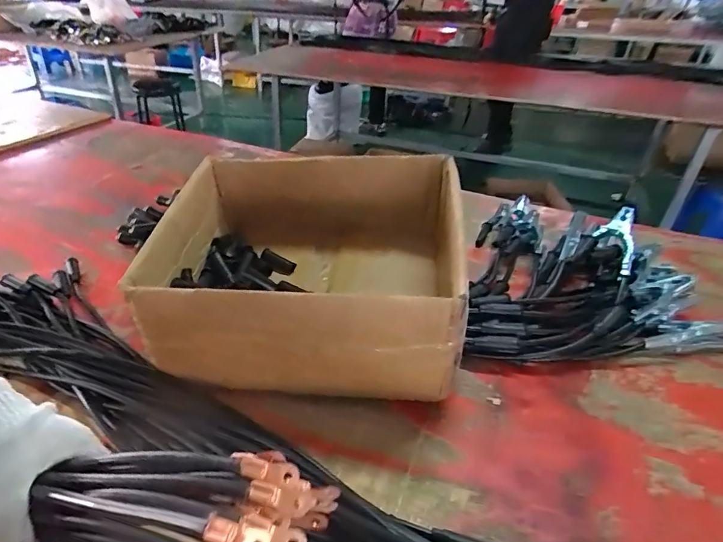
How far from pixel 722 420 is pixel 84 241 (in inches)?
43.07

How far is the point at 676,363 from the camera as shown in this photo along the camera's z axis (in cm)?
73.2

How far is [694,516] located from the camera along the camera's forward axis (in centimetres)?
53.0

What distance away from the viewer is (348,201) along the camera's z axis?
809 millimetres

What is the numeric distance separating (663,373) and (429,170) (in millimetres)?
444

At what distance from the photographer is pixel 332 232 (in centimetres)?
86.1

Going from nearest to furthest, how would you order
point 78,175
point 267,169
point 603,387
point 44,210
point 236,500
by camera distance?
point 236,500, point 603,387, point 267,169, point 44,210, point 78,175

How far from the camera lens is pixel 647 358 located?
0.730 metres

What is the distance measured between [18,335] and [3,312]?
0.234 feet

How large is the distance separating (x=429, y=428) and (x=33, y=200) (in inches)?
42.49

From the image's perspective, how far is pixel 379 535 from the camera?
419 millimetres

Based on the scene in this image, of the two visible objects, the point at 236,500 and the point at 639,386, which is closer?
the point at 236,500

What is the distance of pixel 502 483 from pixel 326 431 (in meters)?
0.206

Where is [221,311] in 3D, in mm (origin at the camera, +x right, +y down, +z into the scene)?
(-157, 45, 510)

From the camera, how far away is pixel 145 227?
0.900 metres

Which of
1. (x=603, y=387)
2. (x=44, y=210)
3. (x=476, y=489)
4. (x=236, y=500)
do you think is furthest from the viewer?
(x=44, y=210)

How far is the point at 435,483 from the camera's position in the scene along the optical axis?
0.527 meters

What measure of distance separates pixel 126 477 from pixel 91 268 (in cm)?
63.0

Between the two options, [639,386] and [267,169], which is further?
[267,169]

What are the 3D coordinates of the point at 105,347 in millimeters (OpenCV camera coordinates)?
(-360, 107, 622)

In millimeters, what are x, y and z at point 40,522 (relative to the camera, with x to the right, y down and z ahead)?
(-223, 175, 303)

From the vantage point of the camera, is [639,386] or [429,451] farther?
[639,386]

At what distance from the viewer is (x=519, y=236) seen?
3.034ft
